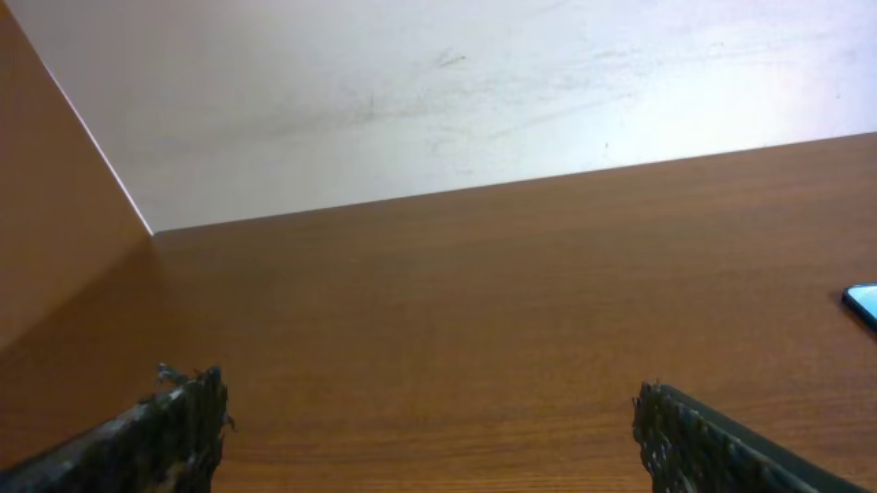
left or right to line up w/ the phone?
Right

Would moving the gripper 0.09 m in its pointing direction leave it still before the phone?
Yes

